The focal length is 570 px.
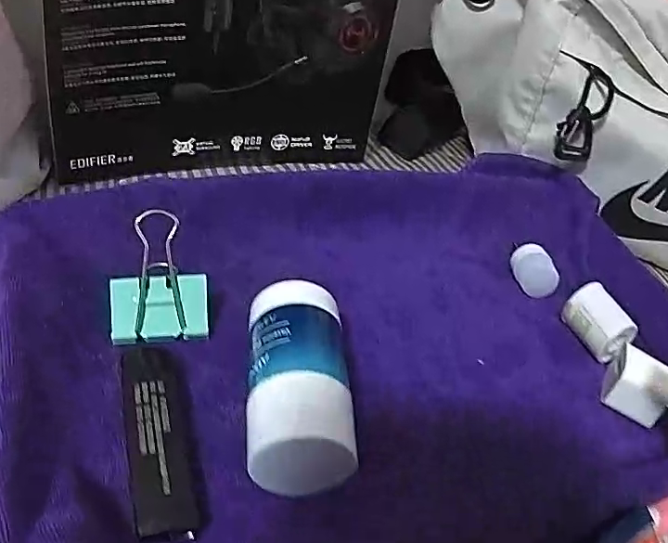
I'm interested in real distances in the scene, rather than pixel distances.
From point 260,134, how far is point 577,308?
22.1cm

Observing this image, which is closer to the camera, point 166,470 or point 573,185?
point 166,470

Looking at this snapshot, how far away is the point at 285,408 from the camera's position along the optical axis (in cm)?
17.3

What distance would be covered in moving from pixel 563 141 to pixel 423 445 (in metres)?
0.22

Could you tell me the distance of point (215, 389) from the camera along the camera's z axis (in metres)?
0.22

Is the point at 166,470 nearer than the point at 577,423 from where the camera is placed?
Yes

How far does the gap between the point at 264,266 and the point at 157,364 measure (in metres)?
0.09

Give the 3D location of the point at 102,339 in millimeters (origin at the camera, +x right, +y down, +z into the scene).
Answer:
(-97, 25, 225)

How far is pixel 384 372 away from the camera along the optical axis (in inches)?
9.40

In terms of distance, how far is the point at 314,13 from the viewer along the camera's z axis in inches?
12.90

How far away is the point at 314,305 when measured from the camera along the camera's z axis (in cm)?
21.2

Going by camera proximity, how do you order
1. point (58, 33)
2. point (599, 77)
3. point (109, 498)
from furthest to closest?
point (599, 77) > point (58, 33) > point (109, 498)

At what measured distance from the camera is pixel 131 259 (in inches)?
10.33

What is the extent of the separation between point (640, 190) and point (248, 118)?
26.0 cm

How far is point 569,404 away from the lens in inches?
9.67

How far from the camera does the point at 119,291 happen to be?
227mm

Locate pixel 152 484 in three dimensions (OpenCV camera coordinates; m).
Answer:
(-0.059, 0.067, 0.167)

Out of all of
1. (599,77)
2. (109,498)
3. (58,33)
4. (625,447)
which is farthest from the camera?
(599,77)

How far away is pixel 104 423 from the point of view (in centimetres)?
19.4

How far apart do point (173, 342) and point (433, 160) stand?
0.28m

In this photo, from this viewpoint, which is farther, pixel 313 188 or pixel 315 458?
pixel 313 188

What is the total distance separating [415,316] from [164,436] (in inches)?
5.36

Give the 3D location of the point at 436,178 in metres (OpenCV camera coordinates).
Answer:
(0.059, -0.056, 0.329)
